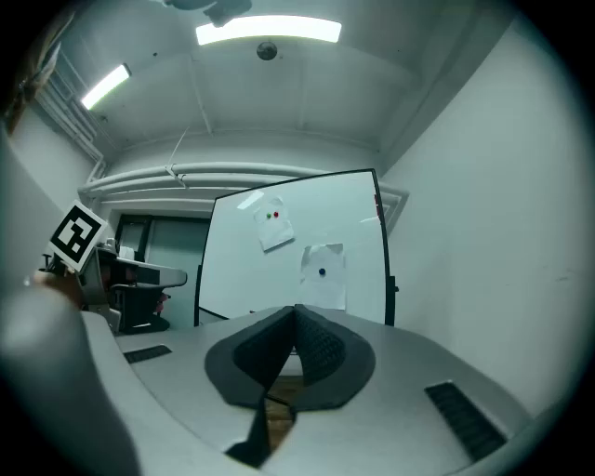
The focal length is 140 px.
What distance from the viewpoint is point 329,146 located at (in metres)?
2.02

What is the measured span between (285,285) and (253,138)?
2291mm

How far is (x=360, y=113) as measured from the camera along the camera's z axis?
61.80 inches

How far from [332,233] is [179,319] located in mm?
2678

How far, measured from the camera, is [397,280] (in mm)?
1331

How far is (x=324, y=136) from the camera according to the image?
2010 millimetres

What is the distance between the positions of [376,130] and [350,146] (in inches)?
20.09

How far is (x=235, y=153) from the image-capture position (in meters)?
1.87

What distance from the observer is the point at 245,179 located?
135.4cm

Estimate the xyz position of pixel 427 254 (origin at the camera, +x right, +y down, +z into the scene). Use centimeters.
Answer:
(120.8, 17.8, 102.6)

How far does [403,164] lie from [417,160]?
10.95 inches

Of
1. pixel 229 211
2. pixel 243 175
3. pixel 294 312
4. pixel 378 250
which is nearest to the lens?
pixel 294 312

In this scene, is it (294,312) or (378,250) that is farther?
(378,250)

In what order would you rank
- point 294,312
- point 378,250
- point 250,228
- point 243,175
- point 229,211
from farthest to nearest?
point 243,175 > point 229,211 > point 250,228 > point 378,250 > point 294,312

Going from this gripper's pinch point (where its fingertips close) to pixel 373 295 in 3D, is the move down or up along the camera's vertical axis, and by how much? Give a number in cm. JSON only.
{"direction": "down", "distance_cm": 20.6}

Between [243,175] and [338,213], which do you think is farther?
[243,175]

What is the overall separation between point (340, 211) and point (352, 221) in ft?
0.27

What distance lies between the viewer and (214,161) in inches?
71.68

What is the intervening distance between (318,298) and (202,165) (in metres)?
1.51

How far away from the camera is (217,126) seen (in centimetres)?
181.0

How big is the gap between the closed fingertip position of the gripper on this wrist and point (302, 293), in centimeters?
58.2

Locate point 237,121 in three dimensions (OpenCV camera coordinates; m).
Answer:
(-0.945, -1.808, 1.771)

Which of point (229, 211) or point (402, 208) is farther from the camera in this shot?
point (402, 208)

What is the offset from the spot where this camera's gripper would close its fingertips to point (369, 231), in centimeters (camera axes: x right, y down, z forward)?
(34.7, -7.3, 51.2)

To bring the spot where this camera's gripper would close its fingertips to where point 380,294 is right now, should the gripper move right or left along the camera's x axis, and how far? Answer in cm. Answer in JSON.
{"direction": "right", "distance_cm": 36.5}

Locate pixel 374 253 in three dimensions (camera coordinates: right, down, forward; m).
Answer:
(0.347, 0.082, 0.585)

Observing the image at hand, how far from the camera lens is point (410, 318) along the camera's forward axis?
3.410ft
